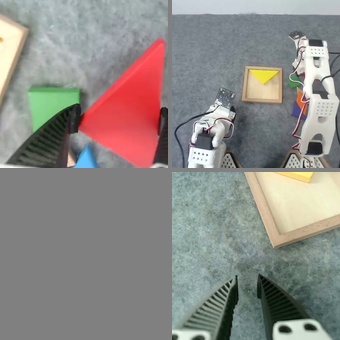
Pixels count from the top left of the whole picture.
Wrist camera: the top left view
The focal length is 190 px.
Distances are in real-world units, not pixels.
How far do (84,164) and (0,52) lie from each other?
0.353ft

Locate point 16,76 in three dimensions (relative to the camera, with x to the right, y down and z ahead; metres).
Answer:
(-0.048, -0.005, 0.138)

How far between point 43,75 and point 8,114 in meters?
0.044

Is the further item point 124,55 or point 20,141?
point 20,141

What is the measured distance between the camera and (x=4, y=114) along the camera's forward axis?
0.500 feet

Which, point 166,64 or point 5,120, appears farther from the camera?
point 5,120

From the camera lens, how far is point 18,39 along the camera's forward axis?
0.387 feet

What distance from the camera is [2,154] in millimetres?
170

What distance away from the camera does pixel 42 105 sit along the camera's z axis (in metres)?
0.138

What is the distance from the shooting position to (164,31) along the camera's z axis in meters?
0.115

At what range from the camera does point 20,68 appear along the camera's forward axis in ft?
0.445

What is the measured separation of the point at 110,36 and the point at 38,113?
0.249 feet

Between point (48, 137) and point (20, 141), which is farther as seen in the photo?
point (20, 141)

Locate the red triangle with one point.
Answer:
(132, 101)

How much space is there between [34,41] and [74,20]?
0.097ft

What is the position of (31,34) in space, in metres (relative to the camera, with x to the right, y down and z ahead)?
(-0.034, -0.032, 0.125)

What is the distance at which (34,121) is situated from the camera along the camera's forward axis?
145 millimetres

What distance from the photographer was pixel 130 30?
0.385 feet
